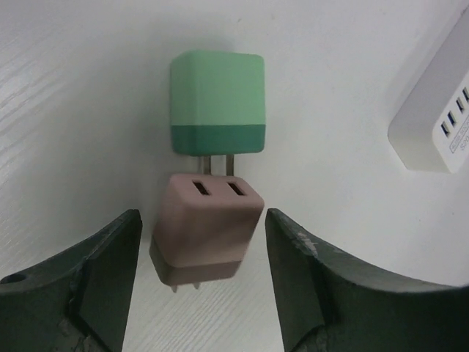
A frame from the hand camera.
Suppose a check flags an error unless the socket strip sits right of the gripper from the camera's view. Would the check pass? yes
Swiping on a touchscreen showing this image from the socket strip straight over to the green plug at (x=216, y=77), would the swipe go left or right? left
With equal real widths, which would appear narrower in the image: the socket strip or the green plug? the socket strip
